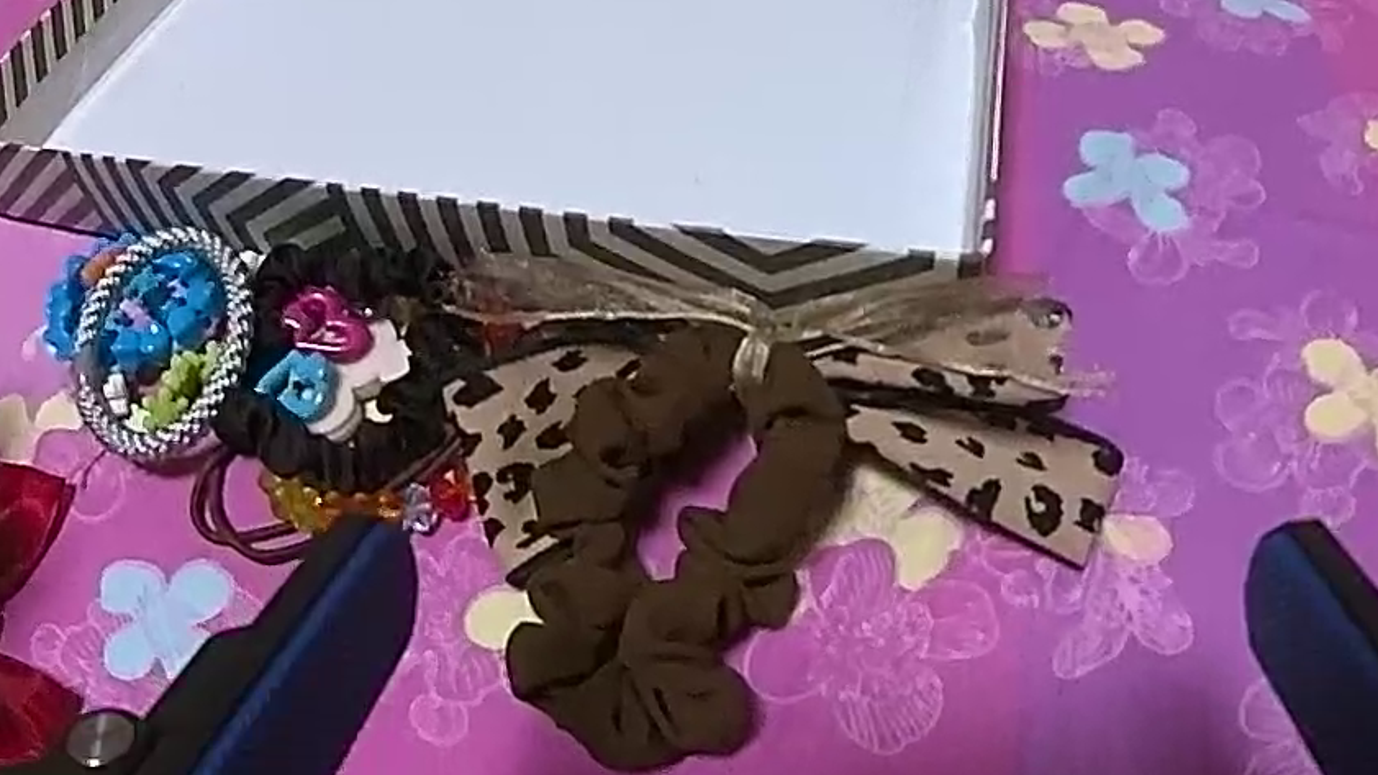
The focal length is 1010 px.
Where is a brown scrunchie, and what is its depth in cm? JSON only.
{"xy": [626, 649], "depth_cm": 16.1}
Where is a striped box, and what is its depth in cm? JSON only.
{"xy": [81, 190], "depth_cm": 23.4}
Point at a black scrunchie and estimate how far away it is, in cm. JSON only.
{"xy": [408, 287], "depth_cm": 21.8}
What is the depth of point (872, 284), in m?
0.20
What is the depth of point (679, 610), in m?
0.17
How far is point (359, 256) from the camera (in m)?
0.22
